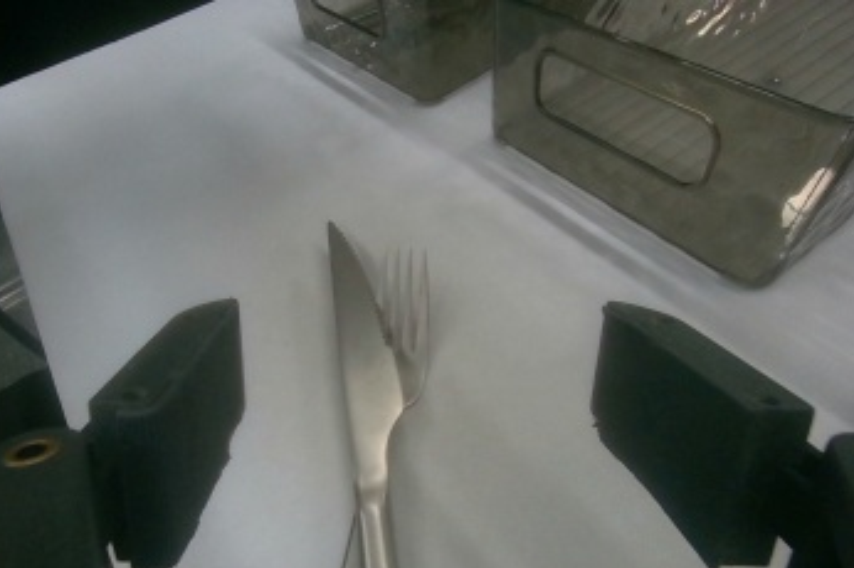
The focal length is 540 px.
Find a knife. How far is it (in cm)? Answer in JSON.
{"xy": [368, 361], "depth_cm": 19.6}
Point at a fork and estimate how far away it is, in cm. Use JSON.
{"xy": [401, 297], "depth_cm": 23.3}
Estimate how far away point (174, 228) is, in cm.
28.5
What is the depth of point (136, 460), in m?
0.066
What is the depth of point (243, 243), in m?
0.270
